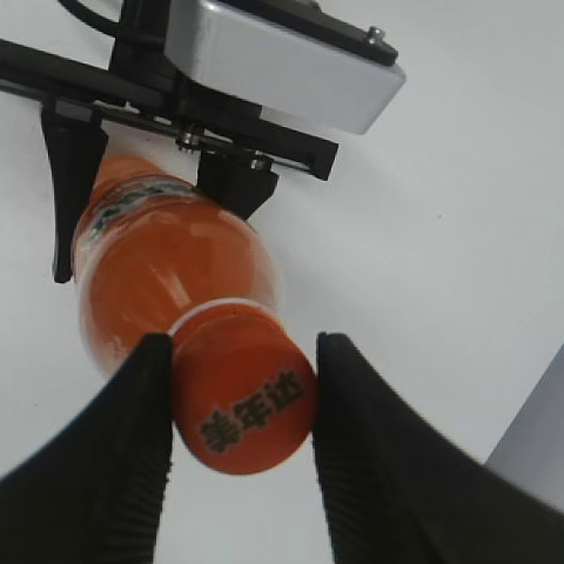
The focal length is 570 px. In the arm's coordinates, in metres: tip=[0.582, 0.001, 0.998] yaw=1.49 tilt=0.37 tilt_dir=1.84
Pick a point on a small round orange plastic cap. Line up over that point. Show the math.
Small round orange plastic cap: pixel (243, 405)
Spot straight below the gripper: (246, 381)
Offset right in the image ≈ -0.005 m
Offset up in the image ≈ 0.002 m
Image right, in the arm's axes = (cos(yaw), sin(yaw)) = (cos(1.49), sin(1.49)) = (0.081, 0.997)
Image up, in the arm's axes = (-sin(yaw), cos(yaw)) = (-0.997, 0.081)
Move = offset right × image right + offset up × image up = -0.005 × (0.081, 0.997) + 0.002 × (-0.997, 0.081) = (-0.002, -0.005) m
Target = tip + move = (0.582, 0.001) + (-0.002, -0.005) = (0.580, -0.004) m
Length of the move = √((-0.002)² + (-0.005)²) = 0.005 m
Already lined up (within 0.02 m)? 0.005 < 0.02, so yes
